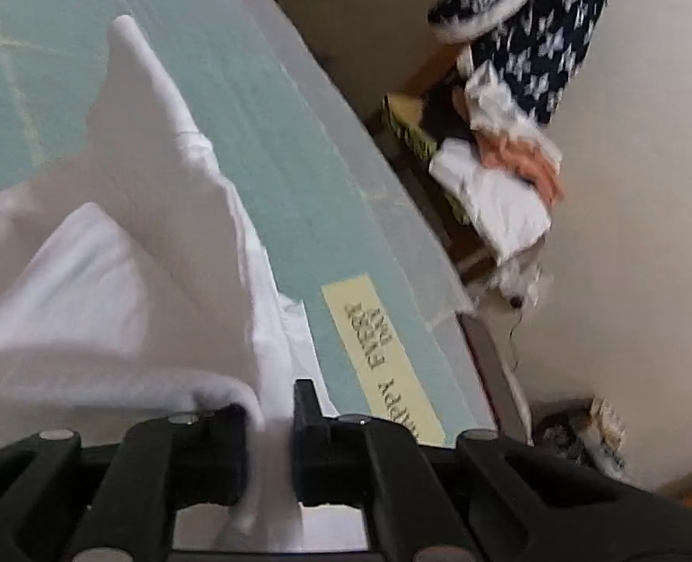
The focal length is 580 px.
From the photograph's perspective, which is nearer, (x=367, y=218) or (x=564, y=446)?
(x=367, y=218)

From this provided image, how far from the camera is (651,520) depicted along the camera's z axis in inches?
2.79

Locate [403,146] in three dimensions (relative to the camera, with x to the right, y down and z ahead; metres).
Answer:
(0.114, -0.258, 1.110)

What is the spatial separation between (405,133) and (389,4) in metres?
0.715

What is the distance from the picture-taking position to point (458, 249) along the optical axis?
1147mm

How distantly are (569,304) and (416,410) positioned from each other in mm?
1128

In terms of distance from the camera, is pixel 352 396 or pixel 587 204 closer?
pixel 352 396

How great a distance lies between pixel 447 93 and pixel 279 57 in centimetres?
67.3

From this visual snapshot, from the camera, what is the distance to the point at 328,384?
0.393m

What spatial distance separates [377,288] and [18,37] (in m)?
0.353

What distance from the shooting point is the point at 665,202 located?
1268mm

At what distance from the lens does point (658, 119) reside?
1.243m

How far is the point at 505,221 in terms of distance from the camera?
110.6cm

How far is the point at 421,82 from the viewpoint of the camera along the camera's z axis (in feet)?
3.937

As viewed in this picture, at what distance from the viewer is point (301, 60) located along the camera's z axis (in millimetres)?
671

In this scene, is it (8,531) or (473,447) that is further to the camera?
(473,447)

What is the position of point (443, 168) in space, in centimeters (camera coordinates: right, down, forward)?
(18.4, -20.8, 106.9)
